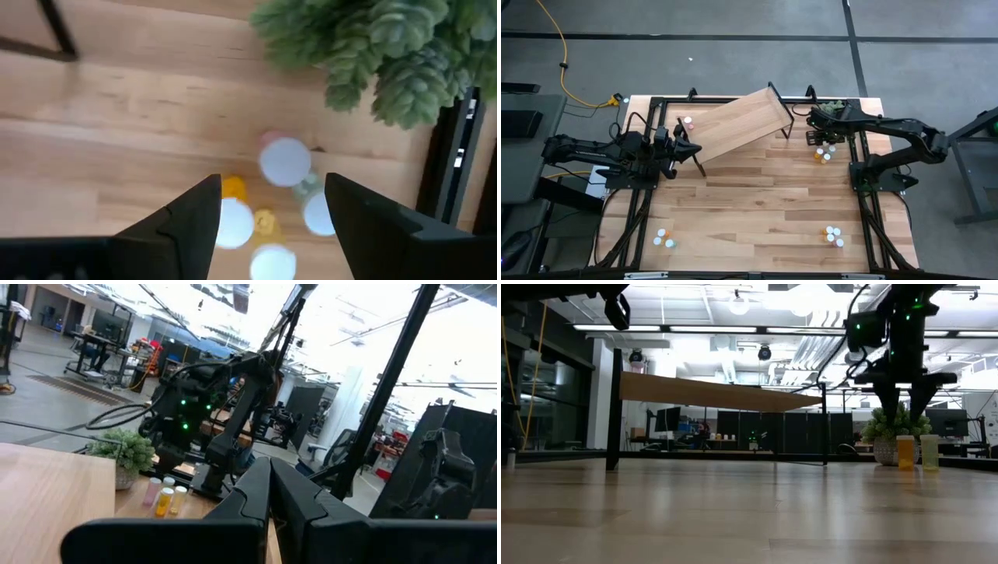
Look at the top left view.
The fuzzy green plant at 372,54 appears at a camera distance of 9.0 cm.
Of the point at 312,66 and the point at 92,245, the one nearer the lens is the point at 92,245.
Seen from the camera, the point at 229,191 lies at a depth of 17.1 cm.
Straight-line distance, the point at 92,245 to the point at 34,102: 20.9 cm.
The Euclidean distance from the point at 470,107 to the fuzzy green plant at 372,54 measures 15.6 cm.
From where the picture was taken, the point at 63,220 is about 19.9 cm away.
From where the picture was taken, the point at 34,102 is about 18.4 cm away.
From where the picture was taken, the point at 125,30 is about 18.2 cm away.
